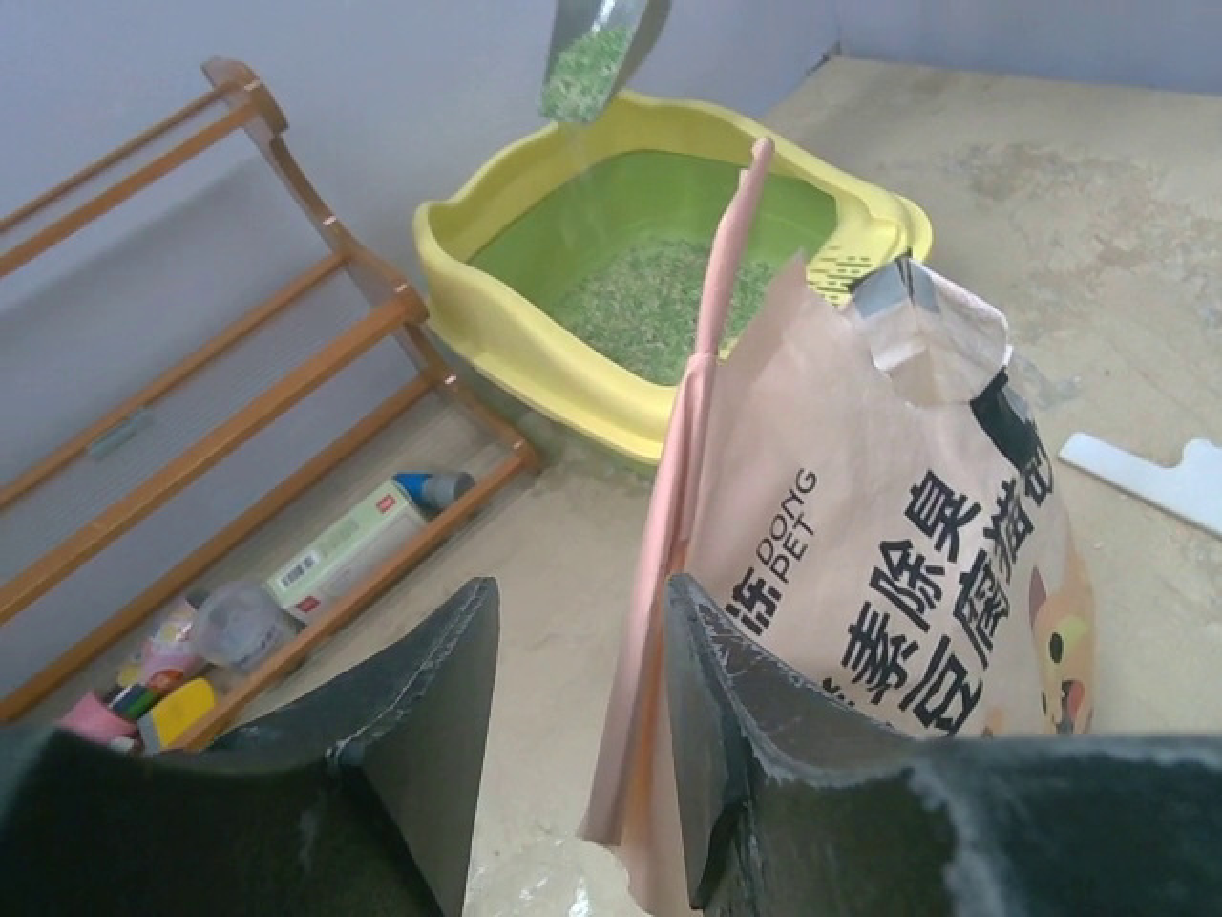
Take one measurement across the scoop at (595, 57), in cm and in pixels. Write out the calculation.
True size ≈ 5.9 cm
Endpoints: (550, 49), (639, 65)
Size in pixels = √((639 − 550)² + (65 − 49)²) = 90 px
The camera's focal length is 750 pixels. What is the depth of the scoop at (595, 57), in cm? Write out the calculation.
Depth = focal length × true size ÷ size in pixels = 750 × 5.9 ÷ 90 = 49.2 cm
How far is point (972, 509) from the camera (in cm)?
22.8
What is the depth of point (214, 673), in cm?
54.2
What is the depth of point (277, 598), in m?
0.51
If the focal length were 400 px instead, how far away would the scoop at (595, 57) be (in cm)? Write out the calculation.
Depth = focal length × true size ÷ size in pixels = 400 × 5.9 ÷ 90 = 26.2 cm
